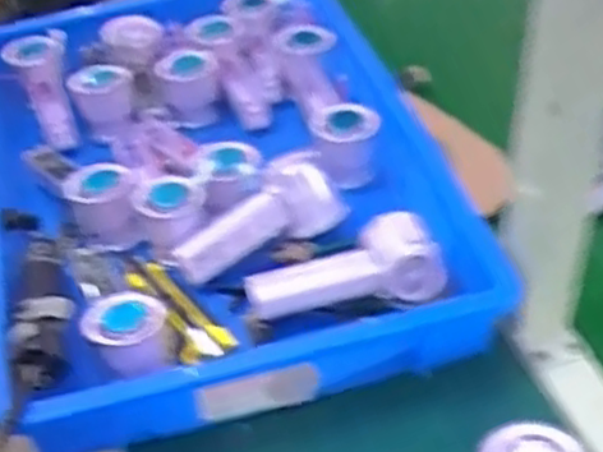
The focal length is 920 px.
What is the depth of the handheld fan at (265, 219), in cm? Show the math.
Opposite edges: (175, 265), (332, 182)
Actual size ≈ 14.7 cm
Apparent size = √((332 − 175)² + (265 − 182)²) = 178 px
Distance = focal length × actual size ÷ apparent size = 920 × 14.7 ÷ 178 = 76.0 cm
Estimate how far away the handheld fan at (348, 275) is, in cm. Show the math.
Opposite edges: (245, 278), (442, 255)
Actual size ≈ 15.3 cm
Apparent size = √((442 − 245)² + (278 − 255)²) = 198 px
Distance = focal length × actual size ÷ apparent size = 920 × 15.3 ÷ 198 = 71.1 cm
